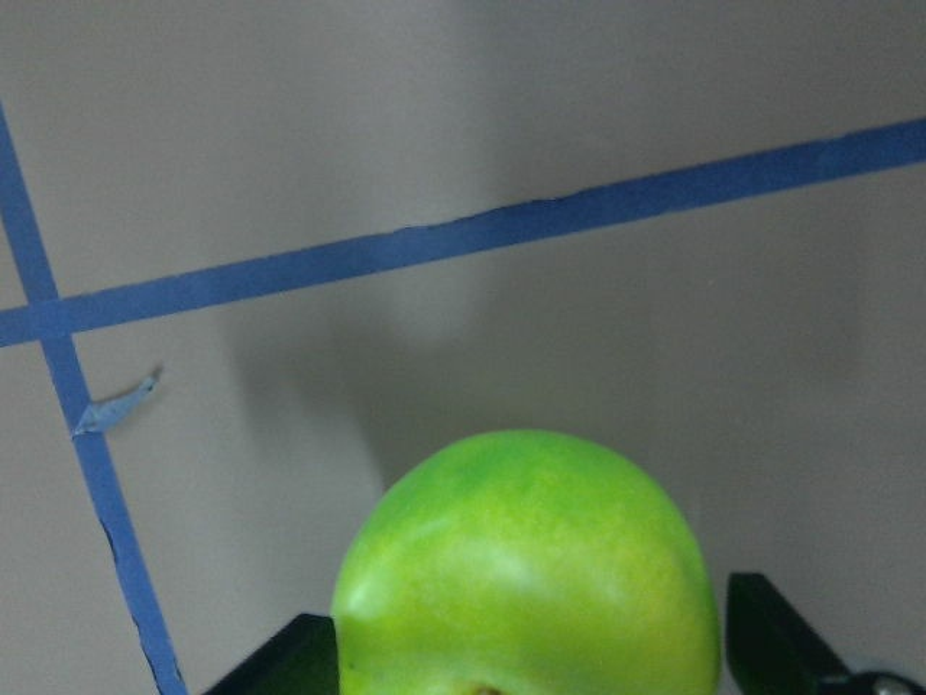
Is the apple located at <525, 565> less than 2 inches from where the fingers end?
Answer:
Yes
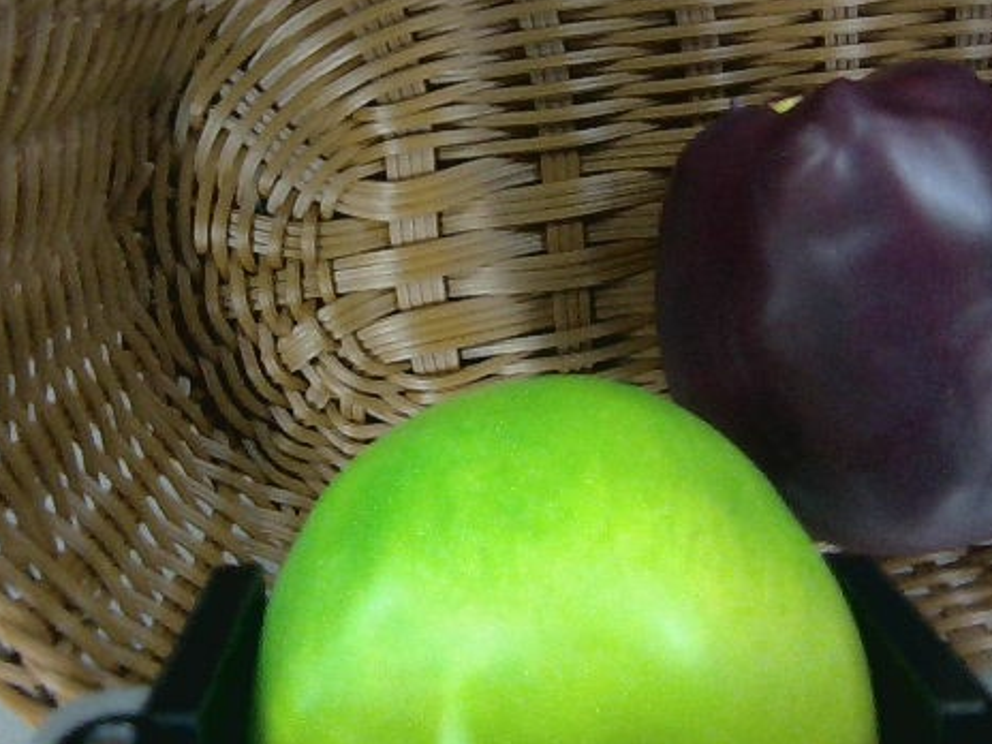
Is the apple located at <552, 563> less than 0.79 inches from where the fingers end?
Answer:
No
